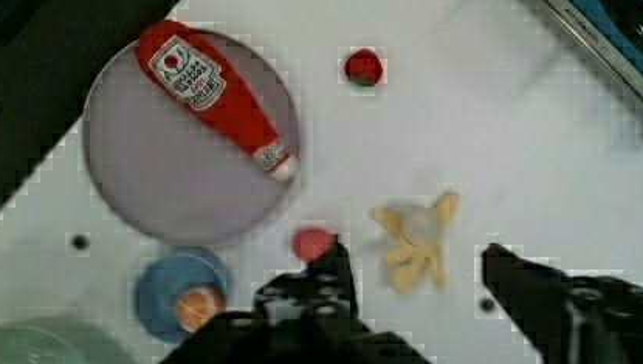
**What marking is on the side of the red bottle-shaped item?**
It has a white label with Heinz ketchup branding.

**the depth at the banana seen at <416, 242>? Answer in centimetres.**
57.6

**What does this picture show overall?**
A white tabletop seen from above holds a plate with a toy-like ketchup bottle, a blue cup, small red items and a yellow peeled-banana-like object, with black gripper fingers at the bottom.

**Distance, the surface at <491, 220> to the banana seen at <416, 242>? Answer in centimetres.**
9.7

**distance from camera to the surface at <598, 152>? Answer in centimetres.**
58.3

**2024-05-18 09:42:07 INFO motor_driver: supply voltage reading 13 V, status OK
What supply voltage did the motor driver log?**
The motor driver logged a supply voltage of 13 V.

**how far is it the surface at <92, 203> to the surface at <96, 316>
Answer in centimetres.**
13.5

